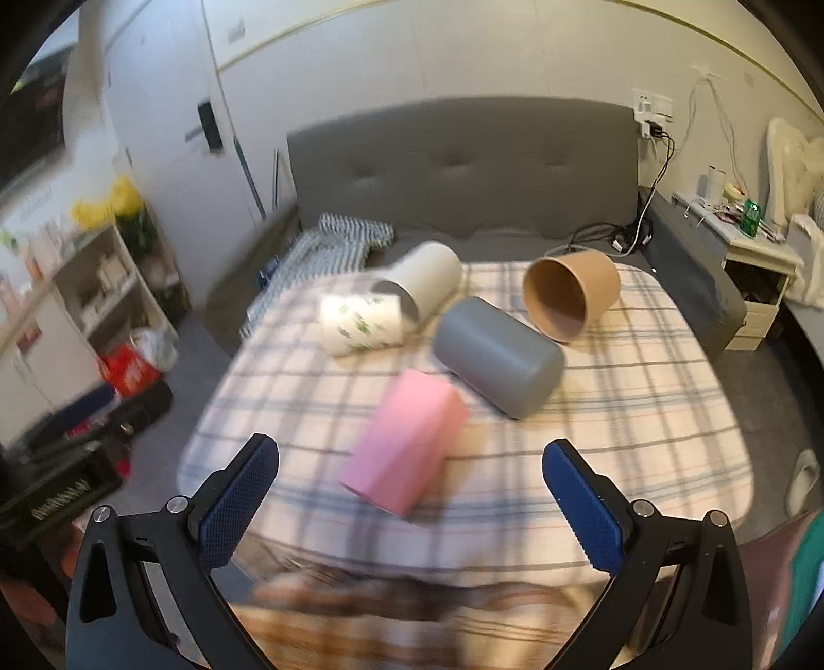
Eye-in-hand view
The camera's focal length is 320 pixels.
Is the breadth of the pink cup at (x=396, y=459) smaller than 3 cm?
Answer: no
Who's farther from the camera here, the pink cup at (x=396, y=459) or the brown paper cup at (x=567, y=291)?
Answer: It would be the brown paper cup.
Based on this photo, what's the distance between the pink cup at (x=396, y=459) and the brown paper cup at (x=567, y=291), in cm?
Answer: Around 28.4 cm.
